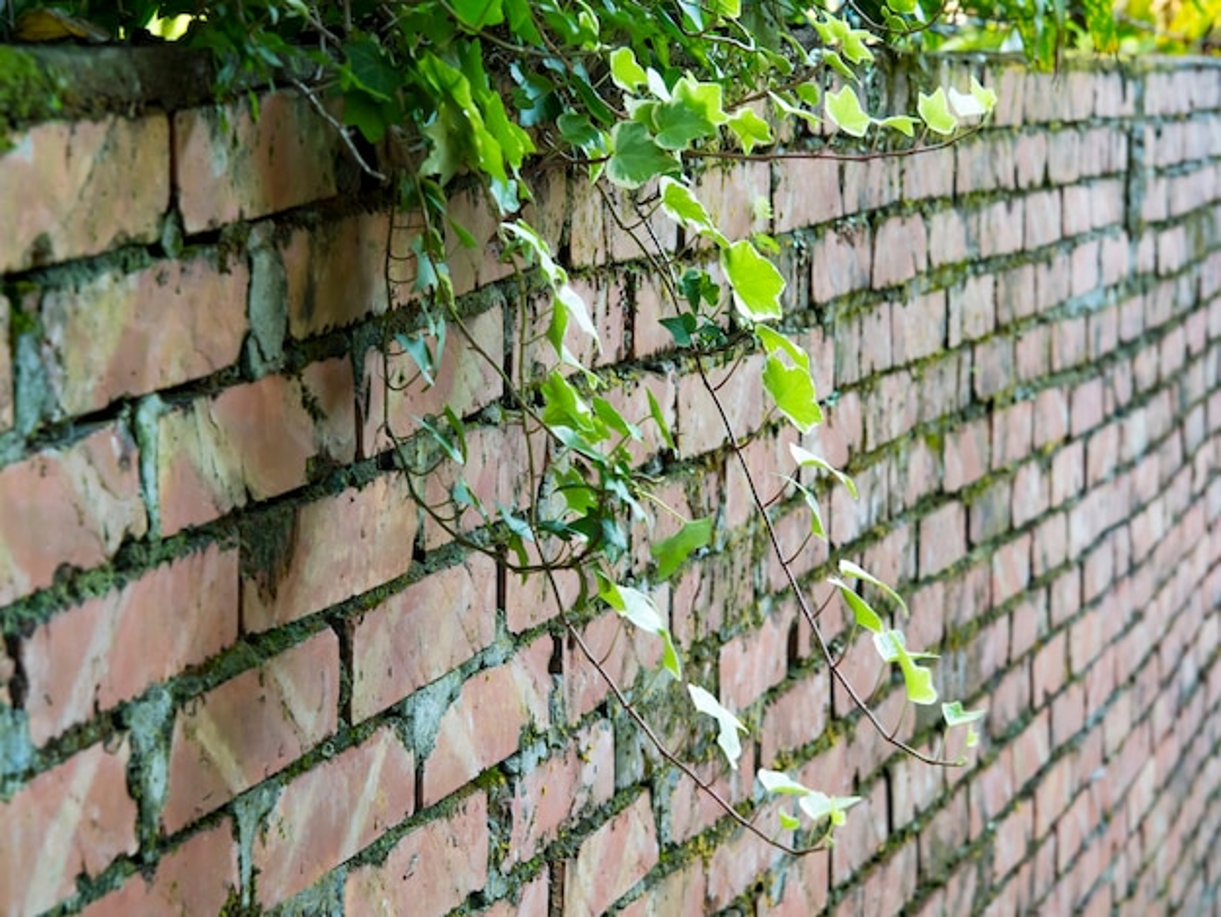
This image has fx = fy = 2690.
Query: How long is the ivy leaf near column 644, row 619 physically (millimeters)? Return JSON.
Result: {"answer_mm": 67}
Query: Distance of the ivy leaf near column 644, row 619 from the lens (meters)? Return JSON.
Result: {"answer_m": 1.481}
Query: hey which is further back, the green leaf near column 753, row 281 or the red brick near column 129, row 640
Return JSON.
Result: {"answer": "green leaf"}
